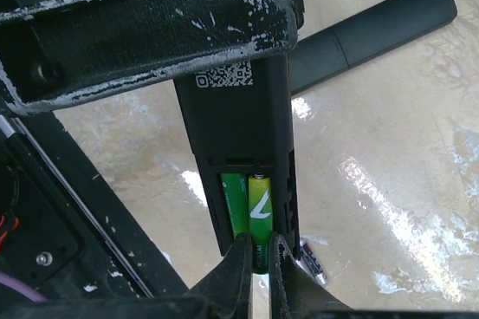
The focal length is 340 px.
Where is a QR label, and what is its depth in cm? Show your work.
Pixel: (237, 74)
Endpoints: (195, 77), (252, 73)
Size in the image = sqrt((252 - 195)**2 + (77 - 73)**2) = 57 px
Physical size ~ 1.9 cm
Depth = focal length * physical size / size in the image = 340 * 1.9 / 57 = 11.3 cm
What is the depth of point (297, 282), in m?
0.090
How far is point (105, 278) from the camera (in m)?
0.315
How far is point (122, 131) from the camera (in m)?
0.314
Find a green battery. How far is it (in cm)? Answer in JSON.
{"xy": [261, 223], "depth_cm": 13.9}
